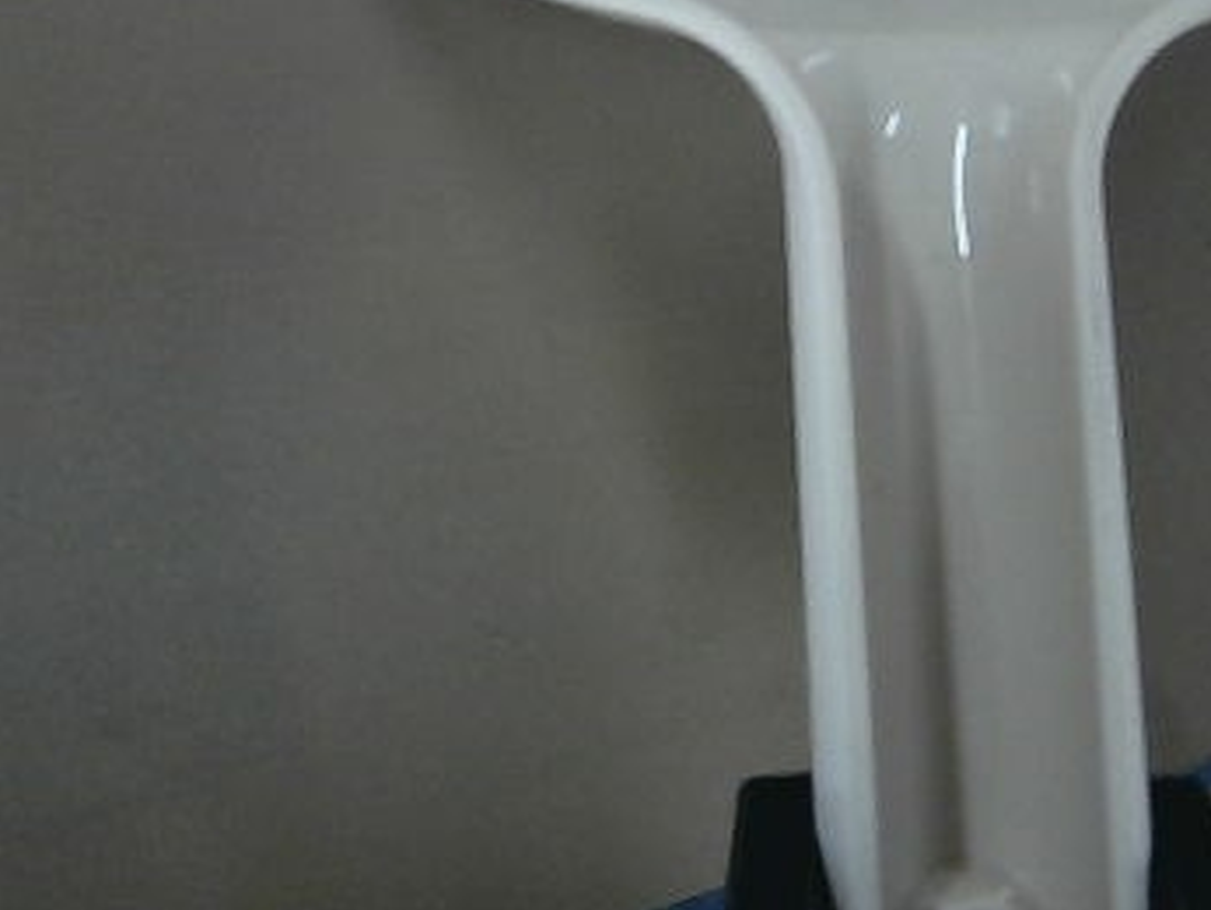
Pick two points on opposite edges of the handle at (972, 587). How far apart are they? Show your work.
Actual size ≈ 2.9 cm
Edge pixels: (809, 599), (1130, 577)
Size in pixels = √((1130 - 809)² + (599 - 577)²) = 322 px
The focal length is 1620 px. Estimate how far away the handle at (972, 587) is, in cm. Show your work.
Distance from the camera = focal length × actual size / size in pixels = 1620 × 2.9 / 322 = 14.6 cm
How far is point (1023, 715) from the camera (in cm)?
14.4
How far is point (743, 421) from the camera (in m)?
0.232
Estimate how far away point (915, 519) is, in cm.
14.8
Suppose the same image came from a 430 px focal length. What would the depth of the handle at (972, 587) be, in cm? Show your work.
Distance from the camera = focal length × actual size / size in pixels = 430 × 2.9 / 322 = 3.9 cm
